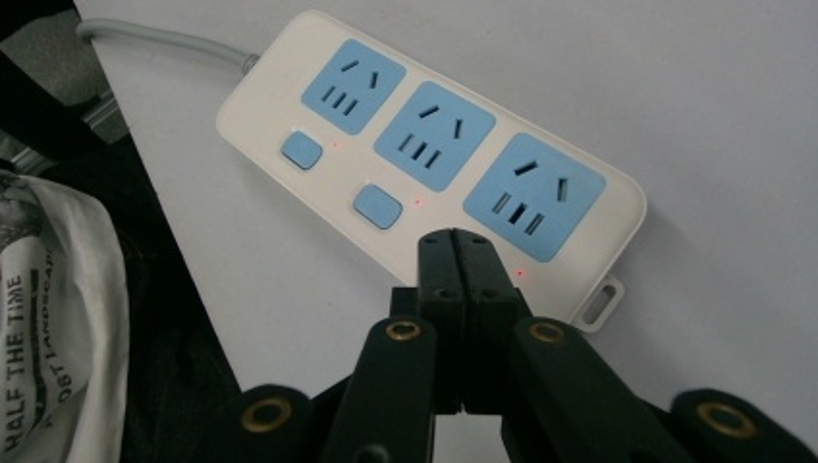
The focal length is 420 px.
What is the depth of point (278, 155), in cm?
16.8
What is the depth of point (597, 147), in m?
0.163
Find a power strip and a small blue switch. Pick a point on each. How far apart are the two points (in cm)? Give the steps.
Power strip: at (402, 155), depth ≈ 15.2 cm
Small blue switch: at (377, 205), depth ≈ 15.0 cm
Difference in the image plane ≈ 2.0 cm
Depth difference = 15.2 - 15.0 = 0.2 cm
Straight-line distance = √(difference in the image plane² + depth difference²) = √(2.0² + 0.2²) = 2.0 cm
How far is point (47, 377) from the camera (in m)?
0.272
